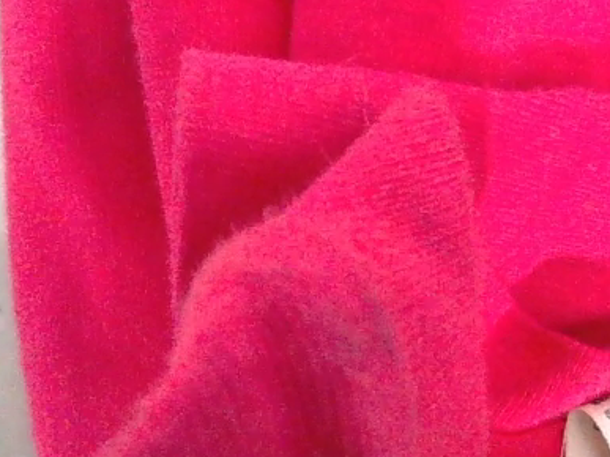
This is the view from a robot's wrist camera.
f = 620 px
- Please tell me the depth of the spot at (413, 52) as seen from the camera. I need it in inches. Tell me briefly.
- I'd say 4.1 inches.
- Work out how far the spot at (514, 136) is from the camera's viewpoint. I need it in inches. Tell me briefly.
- The camera is 3.8 inches from the spot at (514, 136).
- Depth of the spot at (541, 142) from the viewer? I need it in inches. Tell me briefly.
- 3.9 inches from the camera.
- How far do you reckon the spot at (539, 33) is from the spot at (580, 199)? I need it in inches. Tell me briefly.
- 1.2 inches
